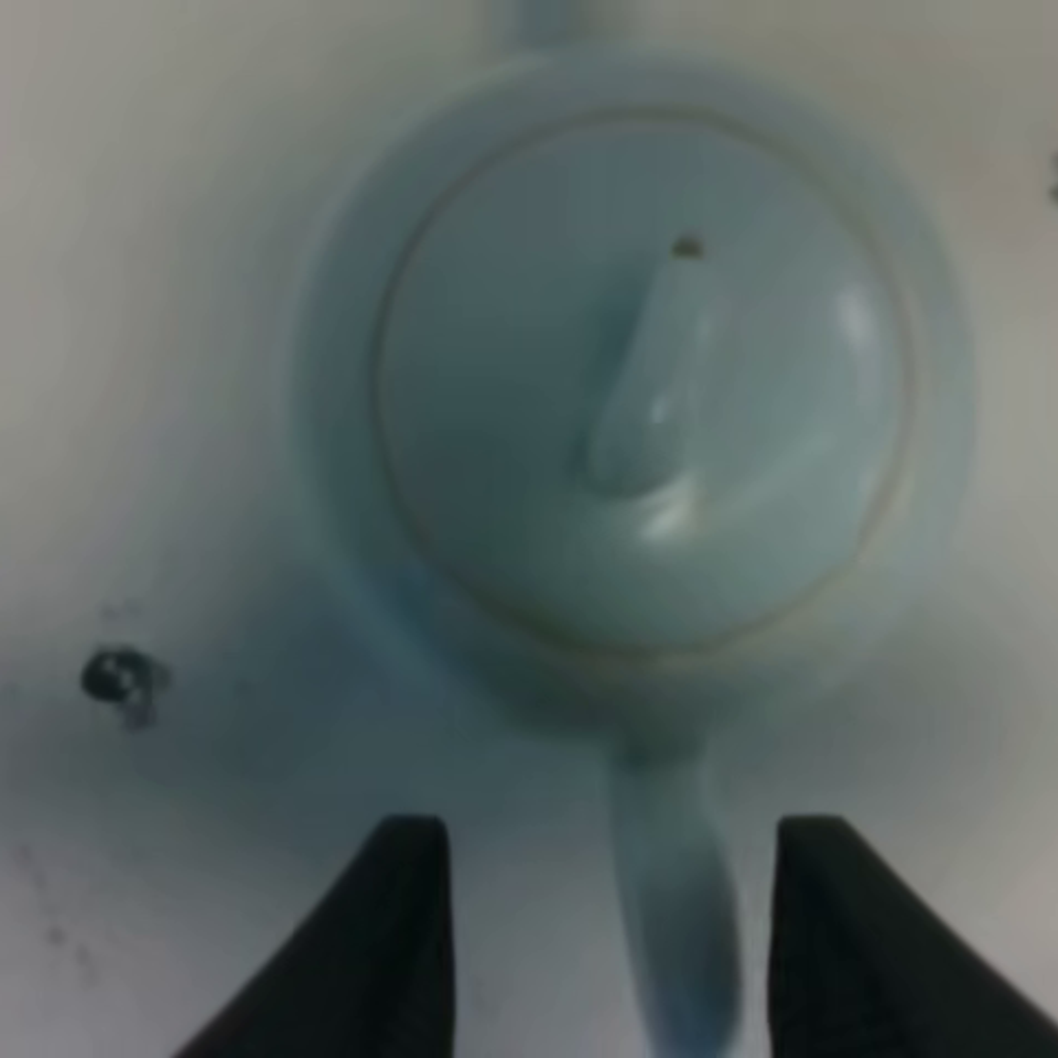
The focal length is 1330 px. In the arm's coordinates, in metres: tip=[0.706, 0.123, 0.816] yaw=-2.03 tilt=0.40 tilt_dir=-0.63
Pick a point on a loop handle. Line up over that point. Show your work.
Loop handle: at (679, 913)
Where the gripper would land: (574, 742)
Gap right in the image ~ 0.015 m
Gap up in the image ~ -0.025 m
Image right, in the arm's axes = (cos(yaw), sin(yaw)) = (cos(-2.03), sin(-2.03)) = (-0.443, -0.896)
Image up, in the arm's axes = (-sin(yaw), cos(yaw)) = (0.896, -0.443)
Move = gap right * image right + gap up * image up = 0.015 * (-0.443, -0.896) + (-0.025) * (0.896, -0.443) = (-0.029, -0.002) m
New position = tip + move = (0.706, 0.123) + (-0.029, -0.002) = (0.677, 0.121) m
Distance to move = sqrt((-0.029)**2 + (-0.002)**2) = 0.029 m
Lined up to begin with (within 0.02 m)? 0.029 >= 0.02, so no
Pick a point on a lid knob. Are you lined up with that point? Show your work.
Lid knob: at (646, 397)
Where the gripper would land: (574, 742)
Gap right in the image ~ 0.011 m
Gap up in the image ~ 0.049 m
Image right, in the arm's axes = (cos(yaw), sin(yaw)) = (cos(-2.03), sin(-2.03)) = (-0.443, -0.896)
Image up, in the arm's axes = (-sin(yaw), cos(yaw)) = (0.896, -0.443)
Move = gap right * image right + gap up * image up = 0.011 * (-0.443, -0.896) + 0.049 * (0.896, -0.443) = (0.039, -0.032) m
New position = tip + move = (0.706, 0.123) + (0.039, -0.032) = (0.745, 0.091) m
Distance to move = sqrt(0.039**2 + (-0.032)**2) = 0.050 m
Lined up (within 0.02 m)? 0.050 >= 0.02, so no
